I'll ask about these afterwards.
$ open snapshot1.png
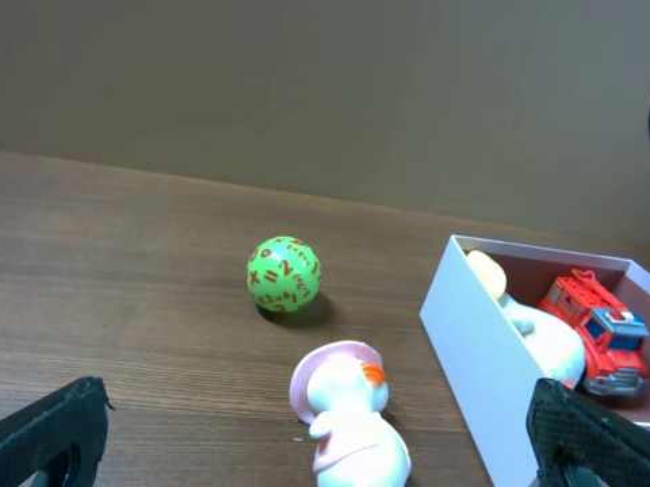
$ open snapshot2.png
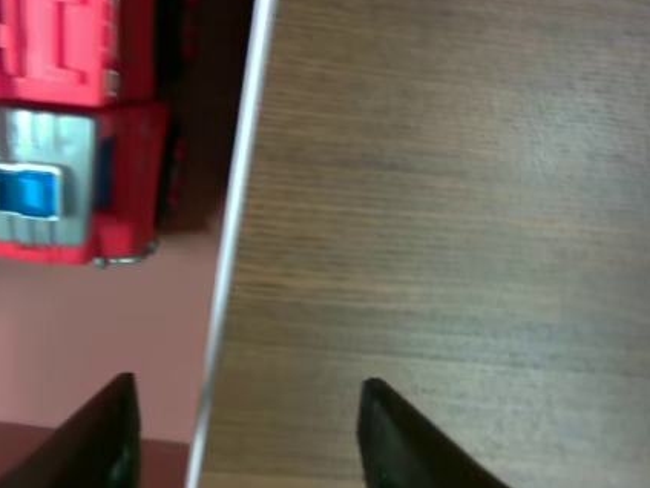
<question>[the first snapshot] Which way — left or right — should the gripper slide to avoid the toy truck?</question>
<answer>left</answer>
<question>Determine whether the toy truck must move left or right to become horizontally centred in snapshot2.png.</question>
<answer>right</answer>
